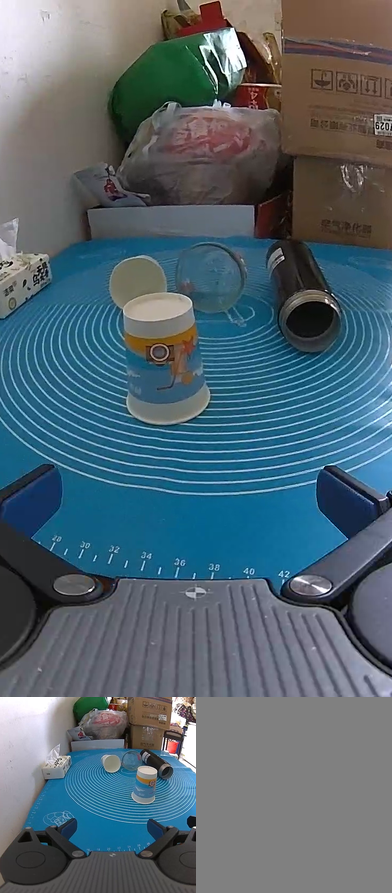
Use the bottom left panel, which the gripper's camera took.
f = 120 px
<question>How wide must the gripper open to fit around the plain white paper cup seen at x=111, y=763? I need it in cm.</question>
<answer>It measures about 7.0 cm.</answer>
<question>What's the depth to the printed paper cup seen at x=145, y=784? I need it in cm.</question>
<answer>The depth is 27.7 cm.</answer>
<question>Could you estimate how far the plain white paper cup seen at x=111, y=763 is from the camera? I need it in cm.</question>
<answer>43.1 cm or so.</answer>
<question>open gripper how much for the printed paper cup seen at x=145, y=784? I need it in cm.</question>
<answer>5.6 cm wide.</answer>
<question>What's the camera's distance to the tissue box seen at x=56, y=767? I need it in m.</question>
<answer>Roughly 0.386 m from the viewpoint.</answer>
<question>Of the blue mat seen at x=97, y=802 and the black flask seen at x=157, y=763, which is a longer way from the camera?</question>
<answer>It would be the black flask.</answer>
